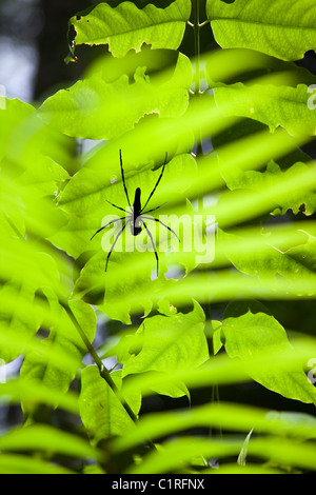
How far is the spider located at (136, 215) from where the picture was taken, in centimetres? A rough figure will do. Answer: 76 cm
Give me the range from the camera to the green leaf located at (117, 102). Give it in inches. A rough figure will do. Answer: 28 in
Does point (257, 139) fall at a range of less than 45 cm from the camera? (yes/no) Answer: No
